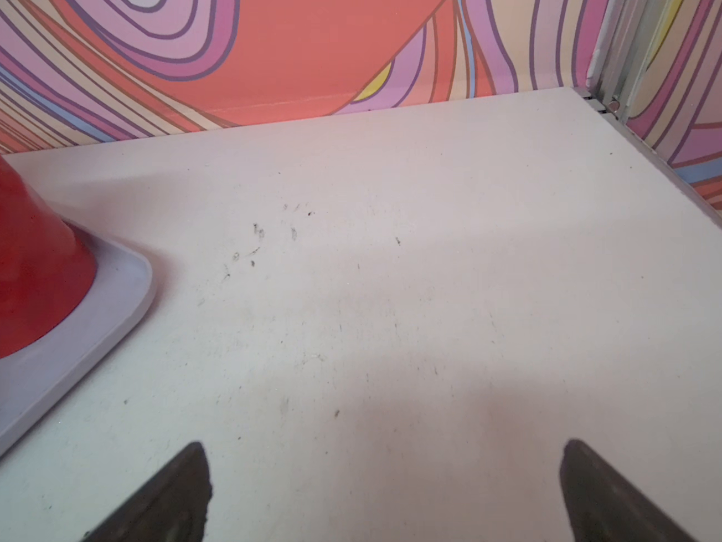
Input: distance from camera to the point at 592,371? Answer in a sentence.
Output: It's about 176 mm away.
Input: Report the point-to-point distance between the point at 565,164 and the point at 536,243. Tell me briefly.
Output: Close to 93 mm.
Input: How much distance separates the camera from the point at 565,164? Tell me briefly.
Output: Around 281 mm.
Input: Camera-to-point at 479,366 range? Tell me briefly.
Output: Looks like 185 mm.
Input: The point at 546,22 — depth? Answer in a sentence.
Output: I'd estimate 351 mm.
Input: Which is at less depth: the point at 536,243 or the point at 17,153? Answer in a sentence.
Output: The point at 536,243 is nearer the lens.
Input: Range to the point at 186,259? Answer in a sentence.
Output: I'd say 256 mm.
